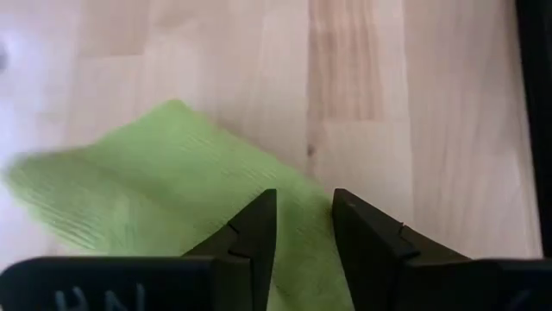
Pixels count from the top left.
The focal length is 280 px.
To be level with the lime green towel located at (155,207), the gripper must still advance 1.9 cm.
Relative to the jaws, the side-to-side position of the lime green towel located at (155,207) is 6.8 cm to the left.
The TCP, moving up or down in the tool frame to center on the lime green towel located at (155,207), needs to go 1.2 cm down.
